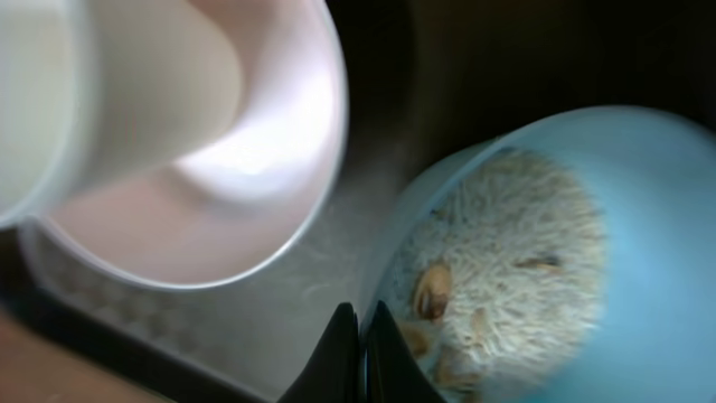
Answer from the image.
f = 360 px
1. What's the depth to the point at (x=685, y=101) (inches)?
5.1 in
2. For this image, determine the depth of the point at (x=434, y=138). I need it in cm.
14.4 cm
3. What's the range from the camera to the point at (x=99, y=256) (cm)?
12.8 cm
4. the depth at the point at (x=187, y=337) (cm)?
18.3 cm
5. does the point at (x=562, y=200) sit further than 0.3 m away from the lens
nope
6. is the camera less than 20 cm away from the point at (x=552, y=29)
yep
